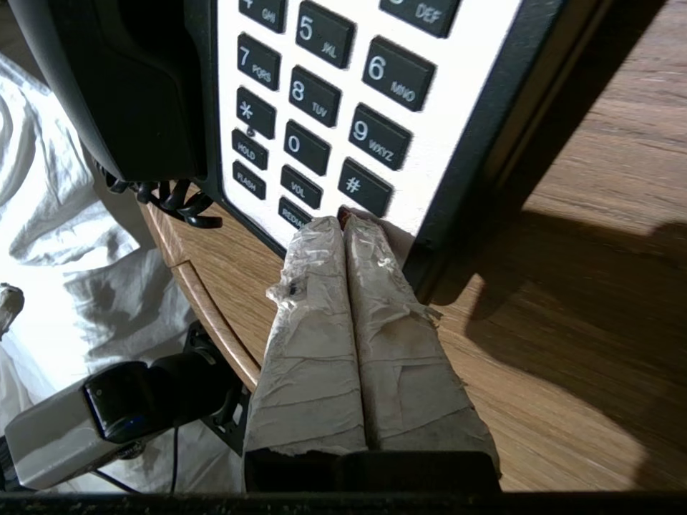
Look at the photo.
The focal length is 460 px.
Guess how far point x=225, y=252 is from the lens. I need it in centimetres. approximately 24.0 cm
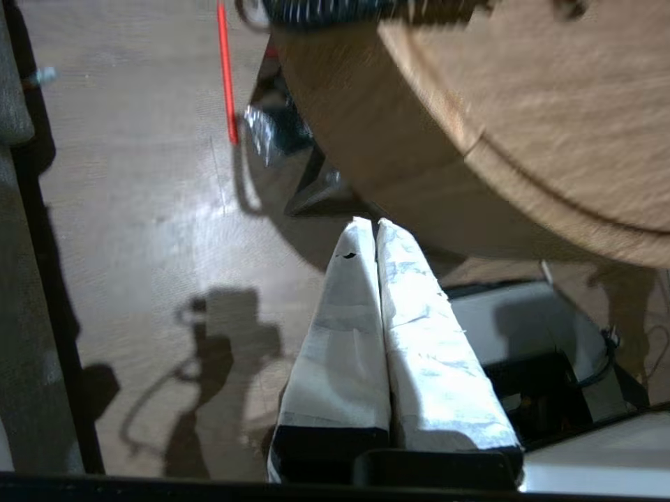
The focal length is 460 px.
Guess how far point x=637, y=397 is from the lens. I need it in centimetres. approximately 68.9 cm
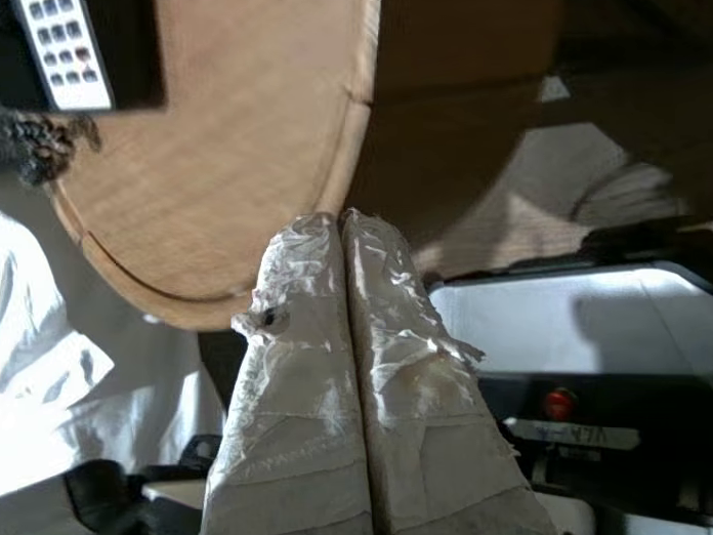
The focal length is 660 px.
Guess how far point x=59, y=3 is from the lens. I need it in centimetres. approximately 35.4 cm
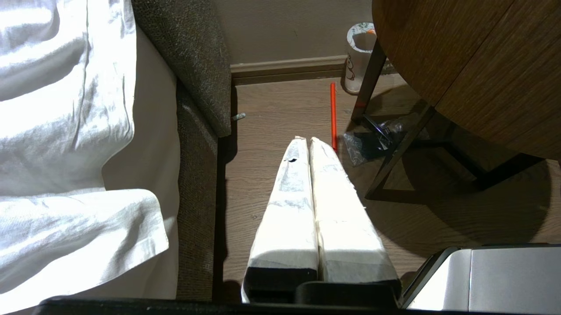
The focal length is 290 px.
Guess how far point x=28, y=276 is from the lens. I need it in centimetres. approximately 17.9 cm
